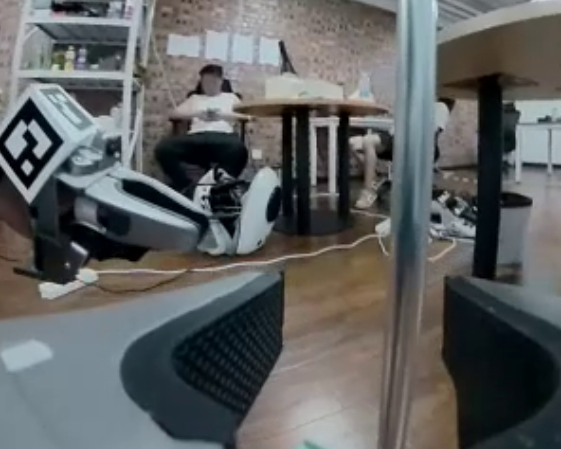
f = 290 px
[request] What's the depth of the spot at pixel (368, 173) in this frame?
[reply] 6.7 ft
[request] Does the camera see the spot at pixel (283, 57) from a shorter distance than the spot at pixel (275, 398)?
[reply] nope
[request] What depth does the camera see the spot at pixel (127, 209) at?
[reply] 0.7 ft
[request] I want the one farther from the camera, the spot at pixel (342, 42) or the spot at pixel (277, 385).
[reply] the spot at pixel (342, 42)
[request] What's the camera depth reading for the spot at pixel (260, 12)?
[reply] 8.1 ft
